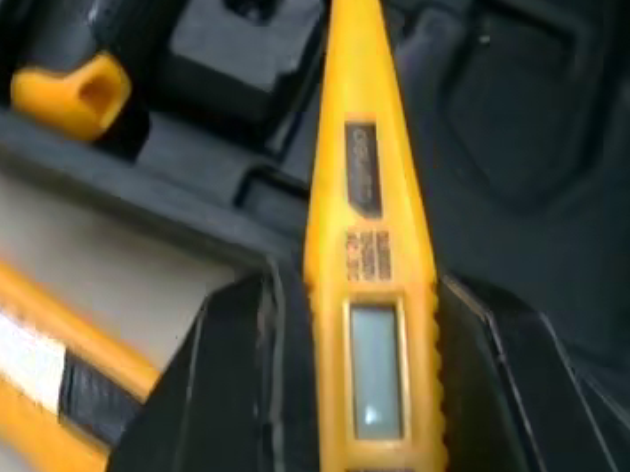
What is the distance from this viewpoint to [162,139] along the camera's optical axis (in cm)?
14.8

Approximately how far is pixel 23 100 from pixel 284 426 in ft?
0.326

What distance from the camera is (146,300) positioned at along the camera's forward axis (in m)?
0.147

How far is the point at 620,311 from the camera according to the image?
15.1 centimetres

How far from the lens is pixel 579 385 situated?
64mm

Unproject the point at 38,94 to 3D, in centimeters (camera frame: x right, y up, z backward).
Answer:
(-5.2, 2.6, -13.4)

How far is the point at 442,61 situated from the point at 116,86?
0.075 metres

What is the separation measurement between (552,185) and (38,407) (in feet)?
0.394

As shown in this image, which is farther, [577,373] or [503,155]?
[503,155]

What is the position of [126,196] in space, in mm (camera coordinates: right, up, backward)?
(-35, 7, -133)

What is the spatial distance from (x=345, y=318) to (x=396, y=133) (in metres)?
0.030

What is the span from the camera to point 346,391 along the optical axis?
0.256 ft

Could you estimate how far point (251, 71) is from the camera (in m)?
0.149

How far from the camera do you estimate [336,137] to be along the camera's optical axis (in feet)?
0.321

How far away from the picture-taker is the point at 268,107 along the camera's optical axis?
150 millimetres

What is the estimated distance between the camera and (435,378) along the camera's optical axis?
0.080 metres

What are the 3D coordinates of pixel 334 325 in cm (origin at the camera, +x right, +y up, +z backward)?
(0.2, -1.1, -8.2)

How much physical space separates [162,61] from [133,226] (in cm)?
3.5

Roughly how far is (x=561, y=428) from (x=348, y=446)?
2.4 centimetres

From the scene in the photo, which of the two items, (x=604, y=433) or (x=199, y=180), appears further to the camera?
(x=199, y=180)

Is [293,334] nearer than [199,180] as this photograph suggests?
Yes
